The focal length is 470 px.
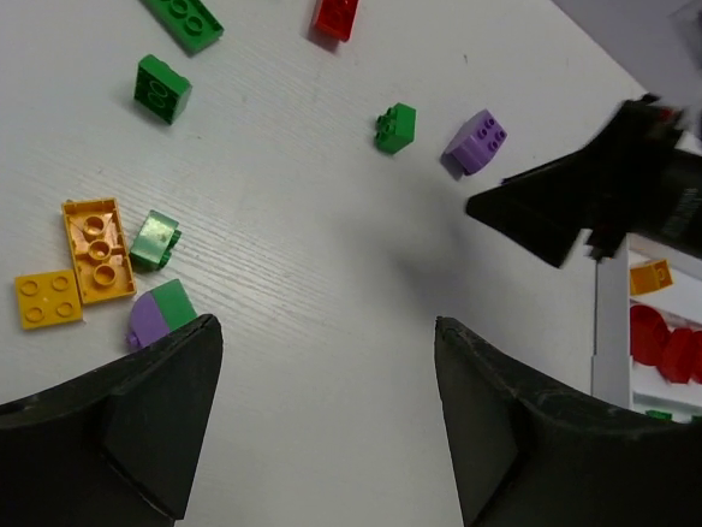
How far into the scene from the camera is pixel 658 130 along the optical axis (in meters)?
0.256

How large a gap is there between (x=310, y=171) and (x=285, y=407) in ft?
0.629

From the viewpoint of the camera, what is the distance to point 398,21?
0.472 metres

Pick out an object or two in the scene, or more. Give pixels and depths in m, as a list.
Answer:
- orange brick [650, 276]: 0.535 m
- white bench [328, 197]: 0.402 m
- white tray [608, 330]: 0.522 m

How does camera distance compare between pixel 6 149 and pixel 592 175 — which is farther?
pixel 6 149

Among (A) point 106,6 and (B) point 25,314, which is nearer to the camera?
(B) point 25,314

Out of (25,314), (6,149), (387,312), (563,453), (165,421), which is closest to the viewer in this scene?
(563,453)

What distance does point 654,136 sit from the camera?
0.258 metres

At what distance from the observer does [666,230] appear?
11.05 inches

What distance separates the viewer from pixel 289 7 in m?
0.414

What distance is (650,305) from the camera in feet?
1.943

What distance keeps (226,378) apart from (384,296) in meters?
0.150

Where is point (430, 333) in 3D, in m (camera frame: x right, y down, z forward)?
(0.072, 0.064, 0.429)

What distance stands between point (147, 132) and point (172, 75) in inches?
2.00

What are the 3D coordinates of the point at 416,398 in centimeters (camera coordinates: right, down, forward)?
(5.7, 11.8, 41.0)

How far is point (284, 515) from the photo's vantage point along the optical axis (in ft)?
1.117

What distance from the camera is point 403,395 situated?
0.405 metres

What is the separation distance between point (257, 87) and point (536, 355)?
1.225 ft
